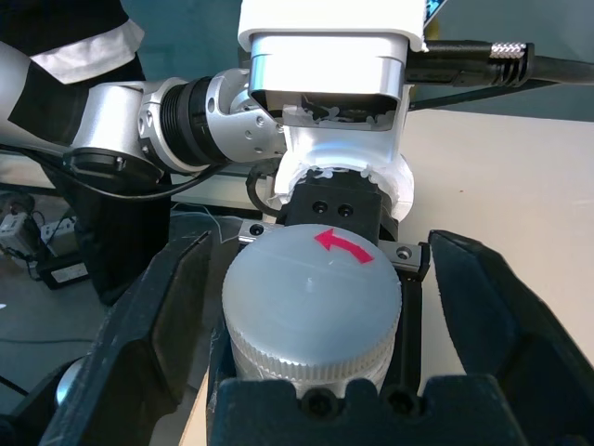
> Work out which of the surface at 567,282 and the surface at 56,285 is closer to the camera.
The surface at 567,282
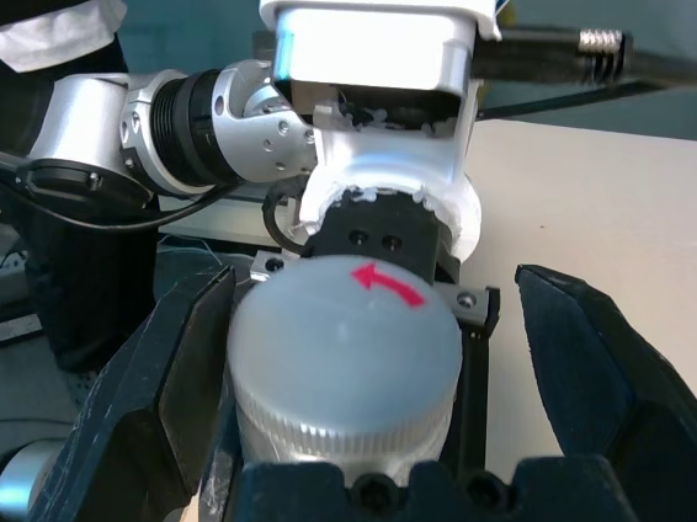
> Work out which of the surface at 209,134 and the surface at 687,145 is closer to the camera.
The surface at 209,134
